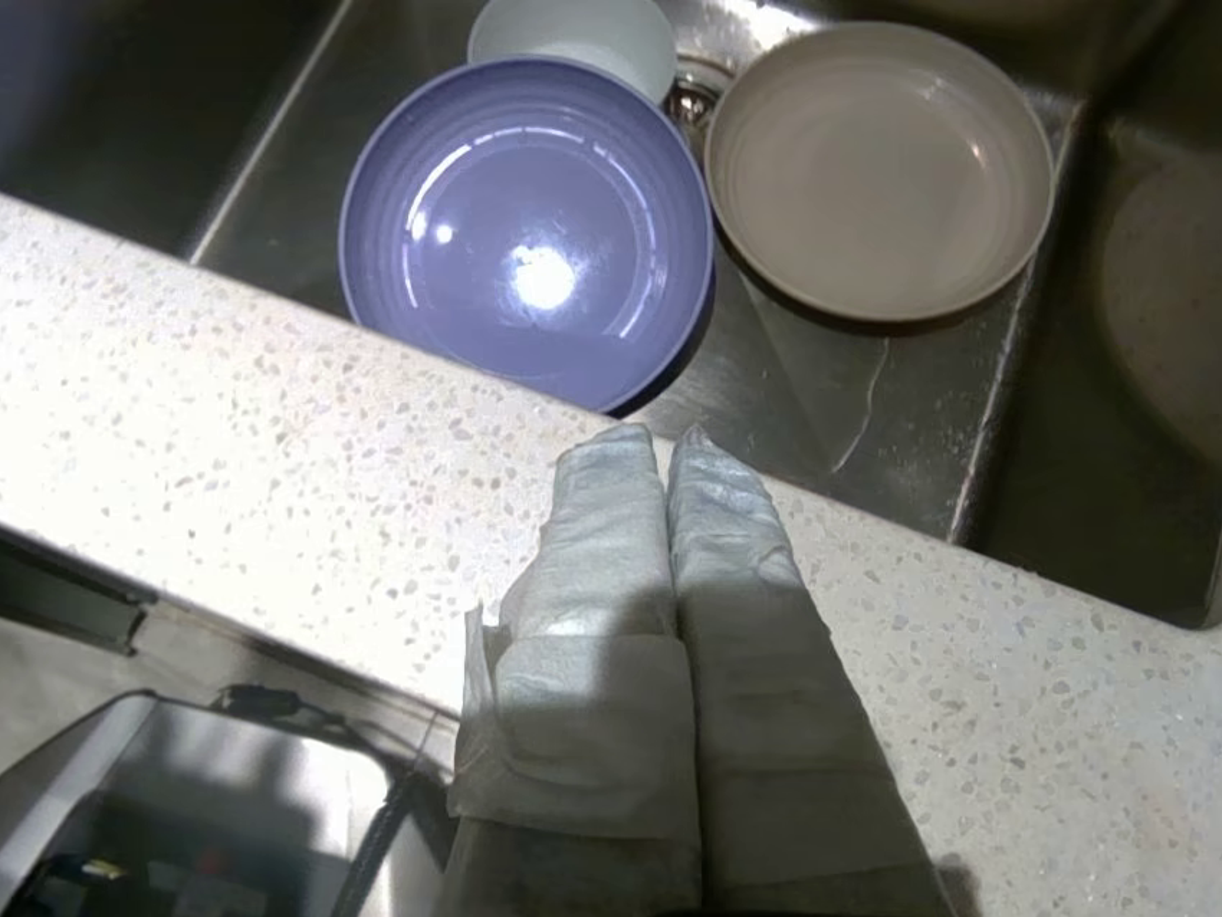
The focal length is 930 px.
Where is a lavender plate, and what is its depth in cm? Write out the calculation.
Location: (529, 232)
Opposite edges: (360, 156), (710, 281)
Size in the image = √((710 − 360)² + (281 − 156)²) = 372 px
Actual size ≈ 19.3 cm
Depth = focal length × actual size ÷ size in the image = 930 × 19.3 ÷ 372 = 48.2 cm
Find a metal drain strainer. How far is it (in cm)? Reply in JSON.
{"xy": [696, 89], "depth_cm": 57.3}
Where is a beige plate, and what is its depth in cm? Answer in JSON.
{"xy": [879, 168], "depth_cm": 54.7}
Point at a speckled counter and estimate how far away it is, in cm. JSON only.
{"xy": [148, 418], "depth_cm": 28.5}
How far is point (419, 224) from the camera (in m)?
0.500
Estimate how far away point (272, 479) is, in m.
0.279
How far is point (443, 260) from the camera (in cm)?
50.1
